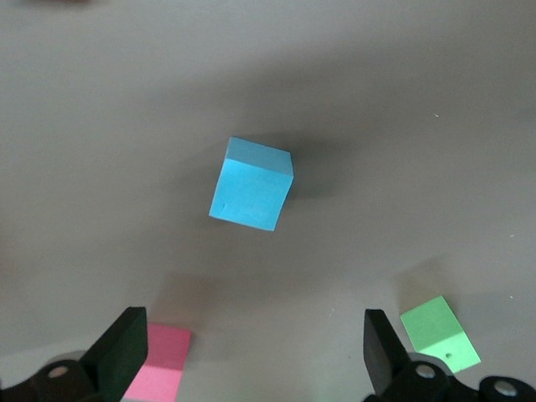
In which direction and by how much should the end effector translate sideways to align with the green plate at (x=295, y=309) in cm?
I'd need a view that shows the green plate, and this one doesn't.
